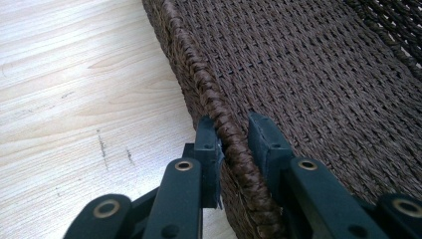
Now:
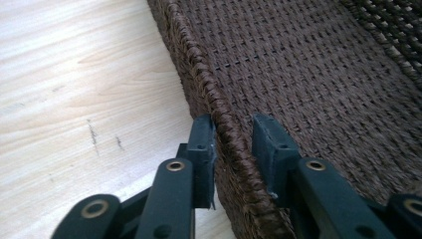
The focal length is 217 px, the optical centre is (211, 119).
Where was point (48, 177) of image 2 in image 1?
[54, 191]
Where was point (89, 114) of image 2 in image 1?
[98, 123]
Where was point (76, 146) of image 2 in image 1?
[84, 159]
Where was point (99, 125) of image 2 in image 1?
[108, 137]
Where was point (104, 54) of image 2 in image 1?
[115, 59]
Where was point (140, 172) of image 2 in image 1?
hidden
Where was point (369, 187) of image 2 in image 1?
hidden
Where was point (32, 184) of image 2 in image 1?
[38, 198]
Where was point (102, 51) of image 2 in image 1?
[113, 56]
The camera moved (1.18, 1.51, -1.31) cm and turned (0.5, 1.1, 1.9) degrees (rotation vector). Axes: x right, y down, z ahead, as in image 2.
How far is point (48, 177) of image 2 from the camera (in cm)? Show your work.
Match in image 1: (54, 191)
Lens distortion: small
With the camera's turn undone = (54, 191) rotated by (-0.5, -1.1, -1.9) degrees = (50, 199)
Disparity in y = 199 - 177 = 22 px
Pixels from centre = 199 - 119 = 80 px
Depth = (focal length * move down - pixels from centre * move ahead) / disparity = (217 * 1.51 - 80 * (-1.31)) / 22 = (327.67 - (-104.8)) / 22 = 432.47 / 22 = 19.7 cm
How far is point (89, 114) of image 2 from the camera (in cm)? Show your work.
Match in image 1: (98, 123)
Lens distortion: small
With the camera's turn undone = (98, 123) rotated by (-0.5, -1.1, -1.9) degrees = (93, 129)
Disparity in y = 129 - 114 = 15 px
Pixels from centre = 129 - 119 = 10 px
Depth = (focal length * move down - pixels from centre * move ahead) / disparity = (217 * 1.51 - 10 * (-1.31)) / 15 = (327.67 - (-13.1)) / 15 = 340.77 / 15 = 22.7 cm
